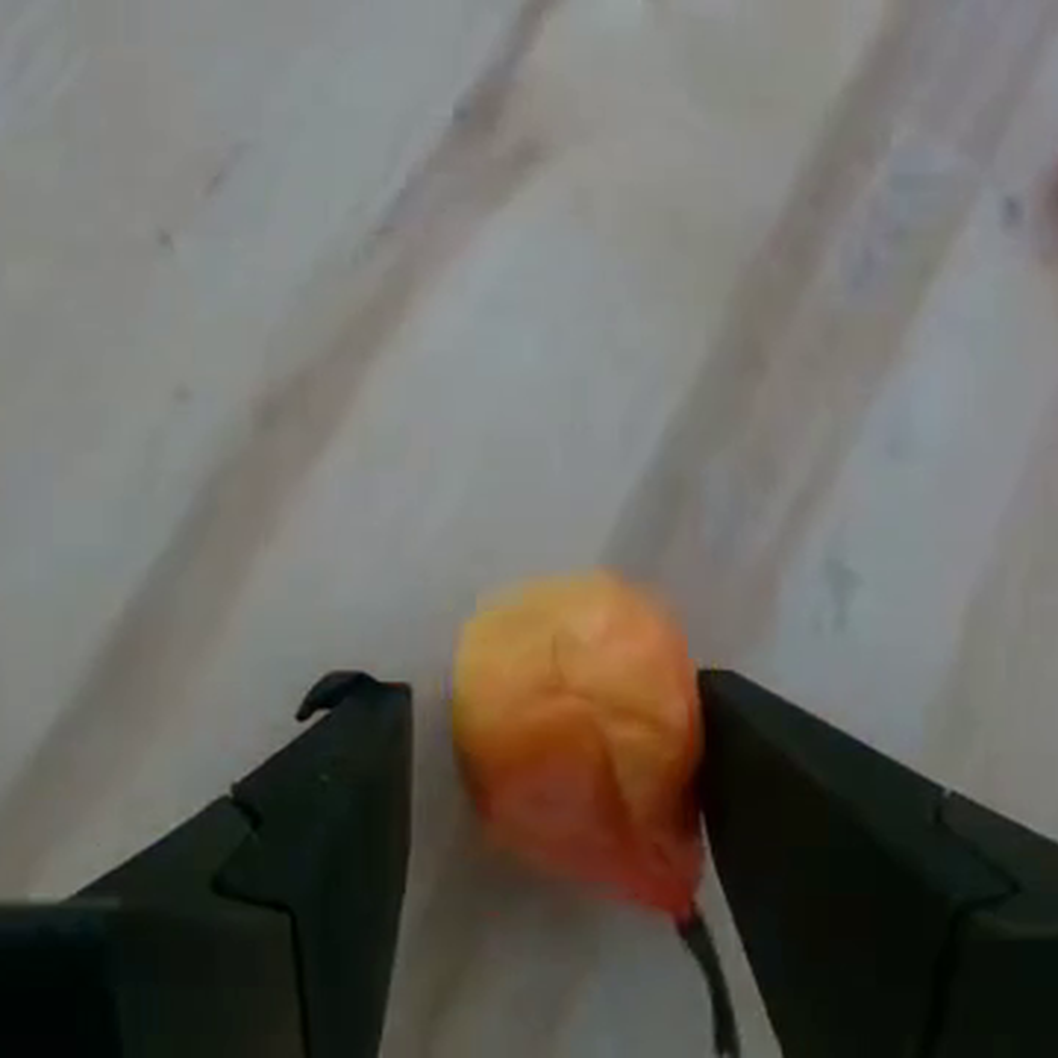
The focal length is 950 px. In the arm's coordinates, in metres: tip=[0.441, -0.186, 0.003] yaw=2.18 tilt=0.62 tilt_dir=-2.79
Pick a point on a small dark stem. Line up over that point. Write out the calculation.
Small dark stem: at (692, 927)
Where the gripper would land: (547, 704)
Offset right in the picture ≈ 0.019 m
Offset up in the picture ≈ -0.025 m
Picture right, in the arm's axes = (cos(yaw), sin(yaw)) = (cos(2.18), sin(2.18)) = (-0.572, 0.820)
Picture up, in the arm's axes = (-sin(yaw), cos(yaw)) = (-0.820, -0.572)
Move = offset right * picture right + offset up * picture up = 0.019 * (-0.572, 0.820) + (-0.025) * (-0.820, -0.572) = (0.010, 0.030) m
Target = tip + move = (0.441, -0.186) + (0.010, 0.030) = (0.451, -0.156) m
Distance to move = sqrt(0.010^2 + 0.030^2) = 0.032 m
Lined up before moving (within 0.02 m)? 0.032 >= 0.02, so no
